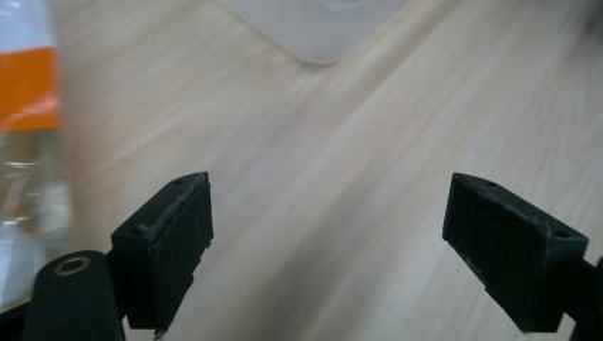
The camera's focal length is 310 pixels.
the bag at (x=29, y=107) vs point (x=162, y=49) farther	Point (x=162, y=49)
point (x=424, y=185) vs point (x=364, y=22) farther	Point (x=364, y=22)
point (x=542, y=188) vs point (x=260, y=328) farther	Point (x=542, y=188)
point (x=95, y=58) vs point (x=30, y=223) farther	Point (x=95, y=58)
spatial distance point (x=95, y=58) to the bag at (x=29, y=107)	74 millimeters
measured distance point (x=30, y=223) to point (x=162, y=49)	122 millimeters
